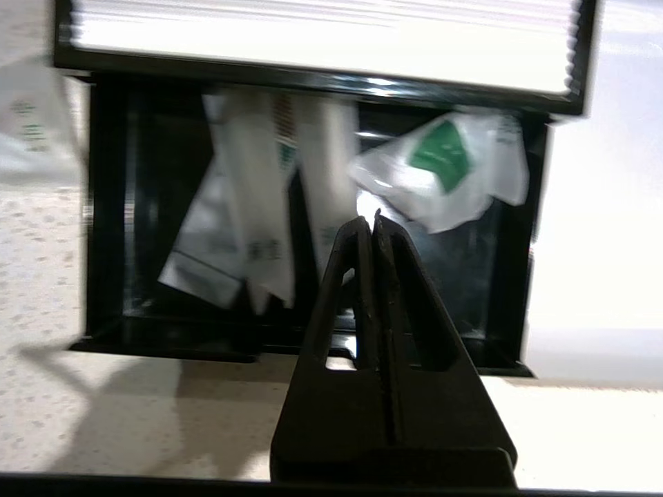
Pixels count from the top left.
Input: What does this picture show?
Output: It shows a black gripper over an open black container holding some whitish packets.
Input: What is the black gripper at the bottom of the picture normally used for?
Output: It is used to grasp and pick up objects.
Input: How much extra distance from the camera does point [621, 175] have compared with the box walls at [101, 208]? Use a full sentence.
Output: The camera's distance to point [621, 175] is greater than its distance to the box walls at [101, 208] by 50mm.
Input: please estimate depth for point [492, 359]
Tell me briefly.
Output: The distance between the lens and point [492, 359] is 224mm.
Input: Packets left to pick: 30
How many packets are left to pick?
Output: 30 packets
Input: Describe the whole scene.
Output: A black gripper points into an open black container that sits on a pale, speckled surface. Inside are several whitish packets or wrapped items, one of them with a green patch on it. Another pale packet lies outside the container on the left, and the picture is rather blurry.
